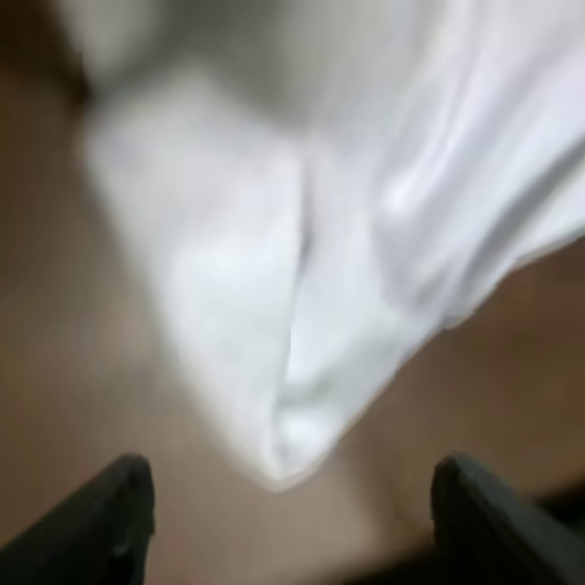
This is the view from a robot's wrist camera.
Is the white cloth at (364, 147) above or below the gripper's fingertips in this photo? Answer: The white cloth at (364, 147) appears above the gripper's fingertips in the photo.
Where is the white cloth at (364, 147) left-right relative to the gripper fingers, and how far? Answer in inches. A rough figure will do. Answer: Roughly 1 inch right.
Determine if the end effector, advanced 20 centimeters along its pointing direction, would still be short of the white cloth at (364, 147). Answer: Nope
